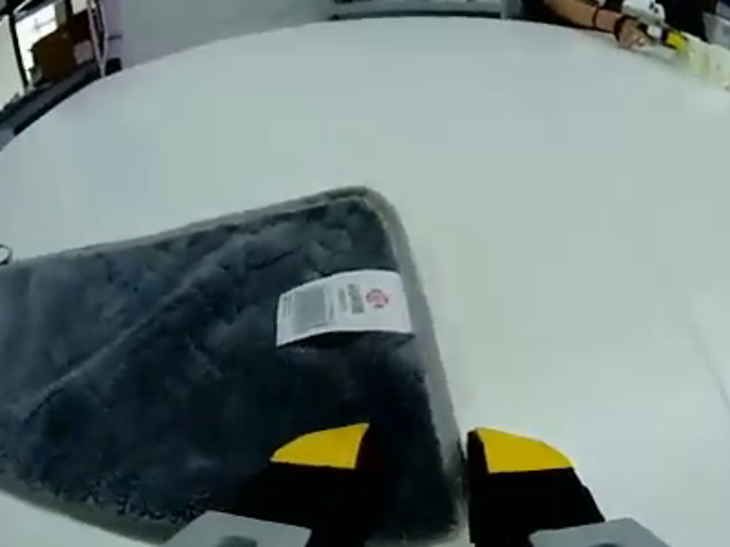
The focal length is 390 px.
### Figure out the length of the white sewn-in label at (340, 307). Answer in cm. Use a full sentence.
The maximum extent of the white sewn-in label at (340, 307) is roughly 5.0 cm.

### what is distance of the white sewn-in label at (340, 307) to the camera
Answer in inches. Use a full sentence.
The range from the camera to the white sewn-in label at (340, 307) is 5.5 in.

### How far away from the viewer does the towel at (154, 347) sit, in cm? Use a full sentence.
The towel at (154, 347) has a depth from the camera of 12.7 cm.

